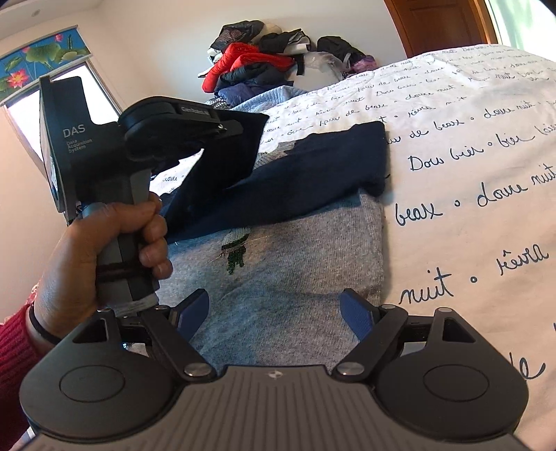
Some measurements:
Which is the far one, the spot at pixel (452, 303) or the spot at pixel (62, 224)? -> spot at pixel (62, 224)
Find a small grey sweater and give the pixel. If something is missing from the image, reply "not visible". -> (295, 277)
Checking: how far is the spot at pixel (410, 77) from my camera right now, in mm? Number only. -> 401
